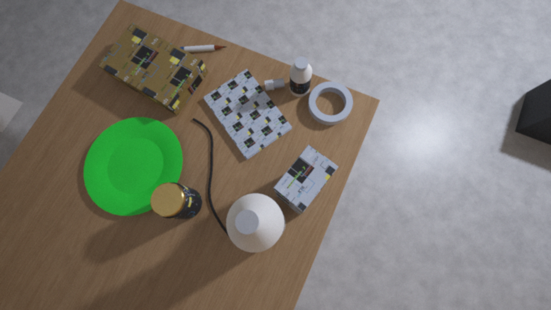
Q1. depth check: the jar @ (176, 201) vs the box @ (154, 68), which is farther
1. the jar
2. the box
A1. 2

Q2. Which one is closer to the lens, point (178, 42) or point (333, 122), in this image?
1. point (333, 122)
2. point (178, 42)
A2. 1

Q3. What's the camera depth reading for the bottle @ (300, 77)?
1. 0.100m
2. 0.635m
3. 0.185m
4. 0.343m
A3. 2

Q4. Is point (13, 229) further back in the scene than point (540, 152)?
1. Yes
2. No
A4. 2

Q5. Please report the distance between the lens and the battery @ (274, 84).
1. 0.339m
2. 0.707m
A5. 2

